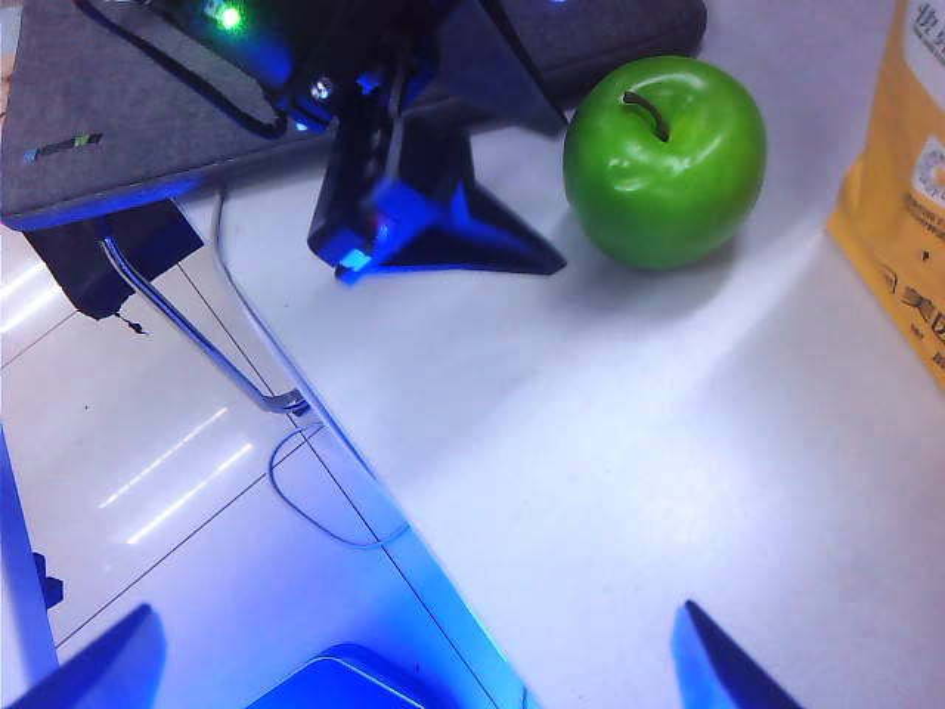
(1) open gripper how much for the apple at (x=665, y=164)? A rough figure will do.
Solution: ~8 centimetres
